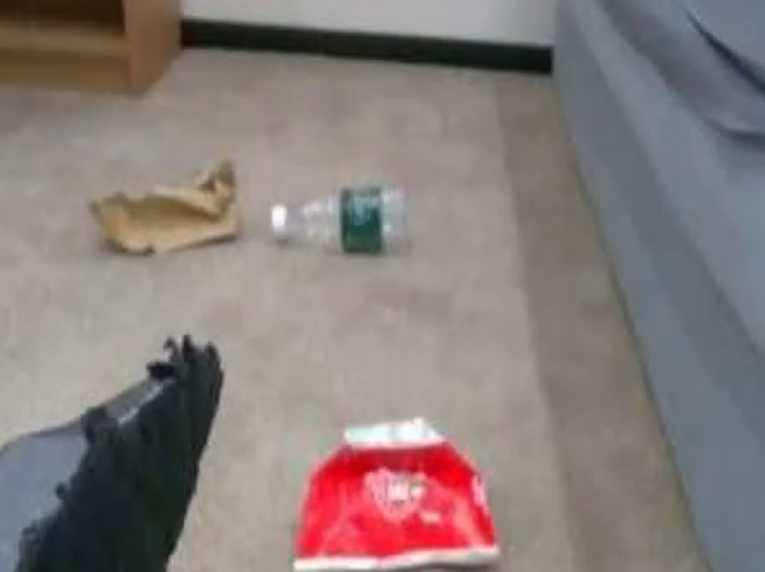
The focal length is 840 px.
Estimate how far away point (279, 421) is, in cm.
82.0
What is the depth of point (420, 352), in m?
0.945
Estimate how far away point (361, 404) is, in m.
0.859
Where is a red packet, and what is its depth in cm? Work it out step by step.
Position in the image: (399, 502)
Endpoints: (304, 502), (484, 491)
Size in the image = √((484 - 304)² + (502 - 491)²) = 180 px
Physical size ≈ 15.0 cm
Depth = focal length × physical size / size in the image = 840 × 15.0 / 180 = 70.0 cm
